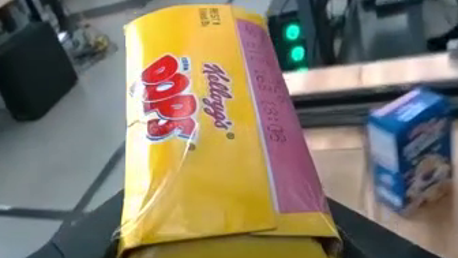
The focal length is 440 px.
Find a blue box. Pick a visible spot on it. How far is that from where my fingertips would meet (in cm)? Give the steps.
Where the fingertips would meet: at (223, 209), depth ≈ 11.0 cm
Blue box: at (412, 123), depth ≈ 43.0 cm
Ahead = object depth - fingertip depth = 43.0 - 11.0 = 32.0 cm
Right of the fingertips ≈ 21.5 cm
Down from the fingertips ≈ -2.7 cm
Distance = sqrt(ahead^2 + right^2 + down^2) = sqrt(32.0^2 + 21.5^2 + (-2.7)^2) = 38.6 cm
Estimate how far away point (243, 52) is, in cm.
10.2
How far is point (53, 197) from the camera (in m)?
2.44
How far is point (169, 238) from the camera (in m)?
0.07
